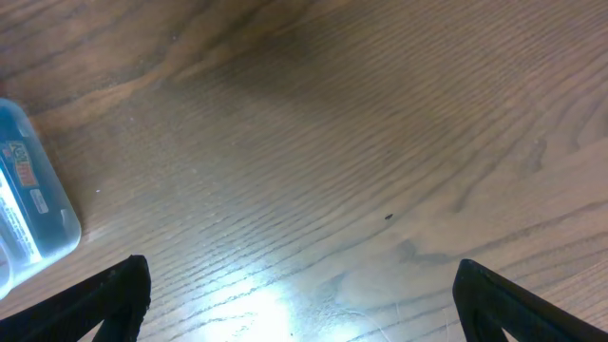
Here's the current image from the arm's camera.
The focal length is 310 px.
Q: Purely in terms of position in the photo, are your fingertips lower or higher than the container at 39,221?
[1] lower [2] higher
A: [1]
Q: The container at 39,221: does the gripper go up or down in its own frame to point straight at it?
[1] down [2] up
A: [1]
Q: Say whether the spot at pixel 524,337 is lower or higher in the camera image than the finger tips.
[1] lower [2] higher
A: [1]
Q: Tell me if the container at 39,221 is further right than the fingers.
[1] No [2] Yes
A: [1]
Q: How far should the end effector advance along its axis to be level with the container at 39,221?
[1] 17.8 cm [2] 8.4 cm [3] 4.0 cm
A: [2]
